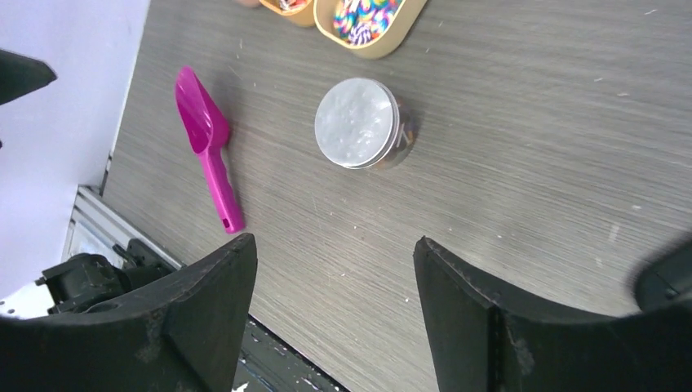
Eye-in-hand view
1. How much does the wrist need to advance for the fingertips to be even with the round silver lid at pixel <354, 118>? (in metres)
0.184 m ahead.
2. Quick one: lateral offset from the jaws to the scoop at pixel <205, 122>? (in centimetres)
About 18.4 cm to the left.
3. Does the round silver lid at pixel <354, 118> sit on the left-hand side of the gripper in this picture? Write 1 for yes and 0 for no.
0
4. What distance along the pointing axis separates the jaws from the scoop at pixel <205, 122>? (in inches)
12.3 in ahead.
